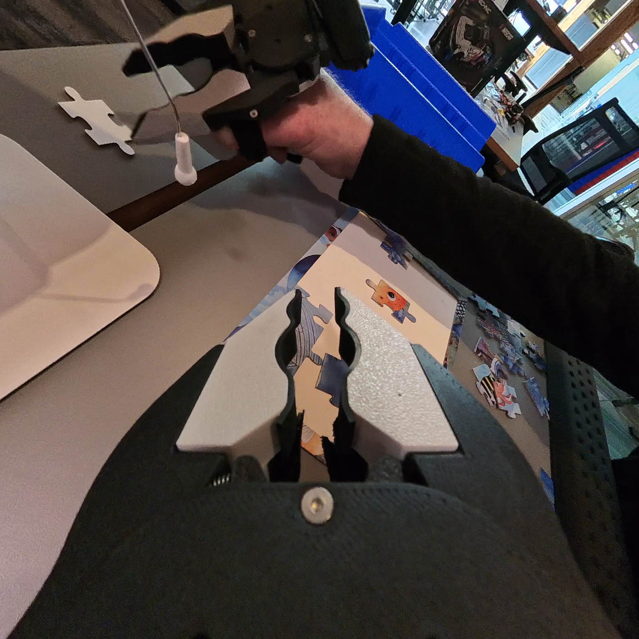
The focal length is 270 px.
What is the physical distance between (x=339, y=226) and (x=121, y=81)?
0.837 feet

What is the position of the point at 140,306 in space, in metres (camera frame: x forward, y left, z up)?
(0.188, 0.126, 0.009)

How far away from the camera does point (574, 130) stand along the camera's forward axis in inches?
72.52

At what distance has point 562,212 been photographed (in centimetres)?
335.9

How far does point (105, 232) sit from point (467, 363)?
0.384m

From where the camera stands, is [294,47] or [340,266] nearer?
[294,47]

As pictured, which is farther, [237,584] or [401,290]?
[401,290]

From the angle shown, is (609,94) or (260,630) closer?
(260,630)

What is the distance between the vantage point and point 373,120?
0.830ft

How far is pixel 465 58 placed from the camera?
4.277ft

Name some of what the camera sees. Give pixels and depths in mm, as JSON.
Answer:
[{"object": "puzzle board", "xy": [428, 311], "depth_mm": 338}, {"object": "grey table", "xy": [224, 276], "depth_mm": 228}]

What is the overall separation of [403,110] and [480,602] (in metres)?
0.476

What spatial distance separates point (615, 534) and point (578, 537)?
70mm

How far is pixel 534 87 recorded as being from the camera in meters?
3.249

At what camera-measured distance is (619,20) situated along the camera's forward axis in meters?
2.315

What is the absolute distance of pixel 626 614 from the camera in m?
0.256

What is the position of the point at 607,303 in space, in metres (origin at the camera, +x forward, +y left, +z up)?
(0.292, -0.314, 0.017)

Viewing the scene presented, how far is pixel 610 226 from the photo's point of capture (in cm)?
330.9
